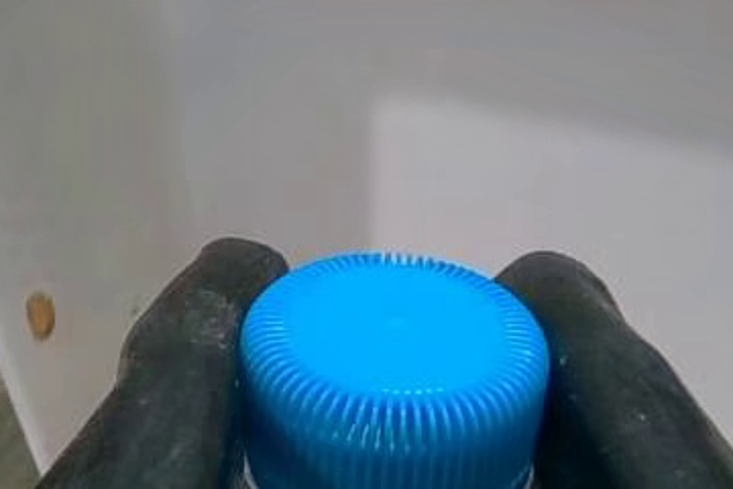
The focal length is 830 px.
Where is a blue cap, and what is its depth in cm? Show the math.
Location: (393, 369)
Opposite edges: (247, 403), (542, 403)
Apparent span = 542 - 247 = 295 px
Real span ≈ 2.6 cm
Distance = focal length * real span / apparent span = 830 * 2.6 / 295 = 7.3 cm
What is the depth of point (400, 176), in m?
0.22
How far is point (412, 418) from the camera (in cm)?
6.9
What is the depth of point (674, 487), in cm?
6.2
